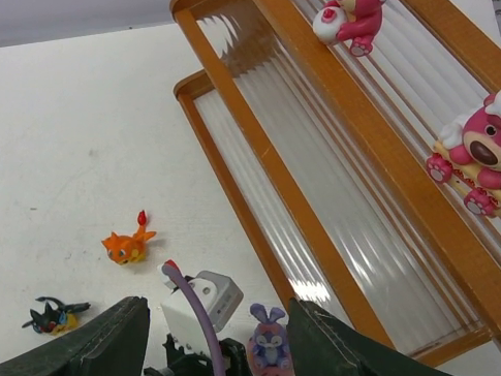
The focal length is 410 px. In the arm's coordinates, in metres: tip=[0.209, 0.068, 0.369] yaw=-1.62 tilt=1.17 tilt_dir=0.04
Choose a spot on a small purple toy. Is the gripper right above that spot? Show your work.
Small purple toy: at (269, 356)
Where the gripper would land: (273, 325)
Gap right in the picture ≈ -0.007 m
Gap up in the picture ≈ -0.034 m
Picture right, in the arm's axes = (cos(yaw), sin(yaw)) = (cos(-1.62), sin(-1.62)) = (-0.049, -0.999)
Picture up, in the arm's axes = (-sin(yaw), cos(yaw)) = (0.999, -0.049)
Move = gap right × picture right + gap up × picture up = -0.007 × (-0.049, -0.999) + (-0.034) × (0.999, -0.049) = (-0.034, 0.009) m
Target = tip + move = (0.209, 0.068) + (-0.034, 0.009) = (0.175, 0.077) m
Length of the move = √((-0.034)² + 0.009²) = 0.035 m
Lined up (within 0.02 m)? 0.035 ≥ 0.02, so no
